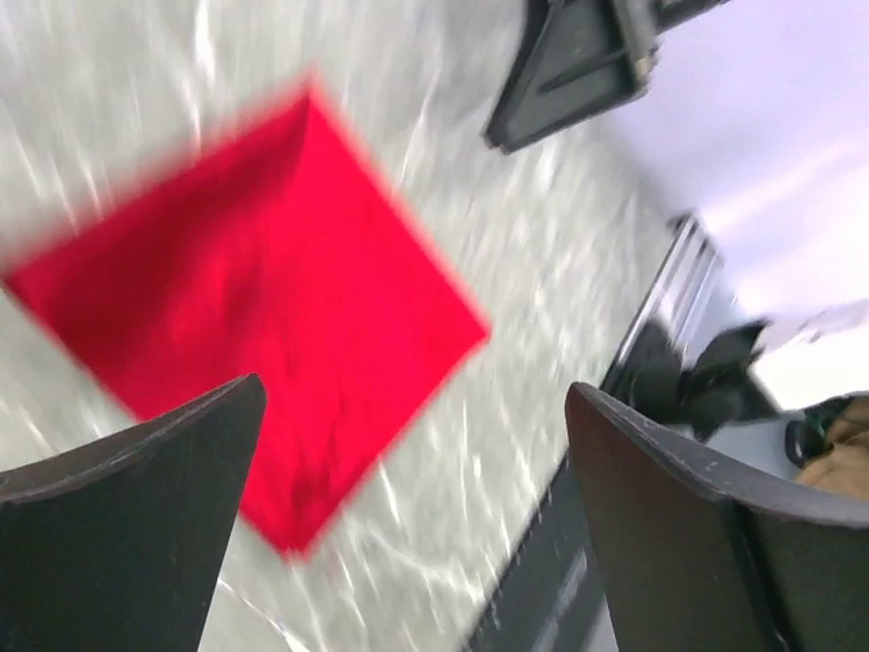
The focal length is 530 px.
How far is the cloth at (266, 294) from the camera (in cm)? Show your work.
Actual size ≈ 22.7 cm
Opposite edges: (157, 185), (401, 429)
Apparent size = sqrt((401 - 157)^2 + (429 - 185)^2) = 345 px
Distance from the camera = focal length * actual size / apparent size = 530 * 22.7 / 345 = 34.9 cm
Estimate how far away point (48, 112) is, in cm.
29.6
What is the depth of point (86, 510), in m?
0.075
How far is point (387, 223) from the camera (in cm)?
41.1
